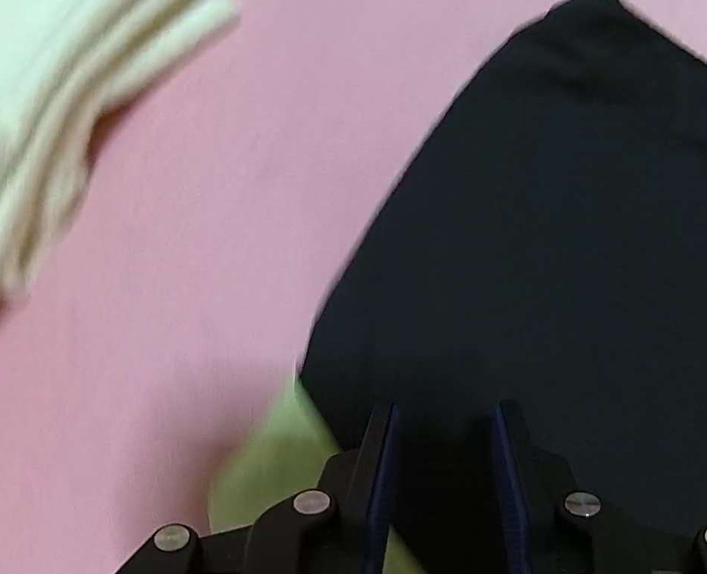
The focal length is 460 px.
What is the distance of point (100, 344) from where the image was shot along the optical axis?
0.629 ft

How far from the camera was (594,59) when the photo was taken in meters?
0.145

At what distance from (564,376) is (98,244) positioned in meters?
0.216

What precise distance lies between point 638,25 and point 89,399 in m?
0.290

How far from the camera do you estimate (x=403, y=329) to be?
132mm

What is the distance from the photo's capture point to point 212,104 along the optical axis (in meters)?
0.227

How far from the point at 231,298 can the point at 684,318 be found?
0.163 meters

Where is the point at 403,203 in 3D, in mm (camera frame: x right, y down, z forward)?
(15, -26, 145)

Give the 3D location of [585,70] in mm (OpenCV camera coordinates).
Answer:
(83, -82, 144)

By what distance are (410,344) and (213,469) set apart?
0.095m

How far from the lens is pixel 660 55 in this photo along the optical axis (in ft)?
0.459

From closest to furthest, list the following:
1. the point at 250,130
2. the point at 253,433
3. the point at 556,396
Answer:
the point at 556,396
the point at 253,433
the point at 250,130

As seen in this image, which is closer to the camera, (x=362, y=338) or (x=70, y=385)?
(x=362, y=338)

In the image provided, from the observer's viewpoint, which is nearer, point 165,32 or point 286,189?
point 286,189

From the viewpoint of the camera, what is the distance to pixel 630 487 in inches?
3.86

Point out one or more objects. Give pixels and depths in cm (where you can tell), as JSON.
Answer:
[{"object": "pink bedsheet", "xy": [307, 90], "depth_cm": 21.6}, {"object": "large black cloth garment", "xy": [667, 257], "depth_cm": 11.5}, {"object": "pale green cloth", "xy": [284, 467]}]

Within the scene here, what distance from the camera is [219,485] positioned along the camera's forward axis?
0.526ft

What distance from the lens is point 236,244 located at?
194mm
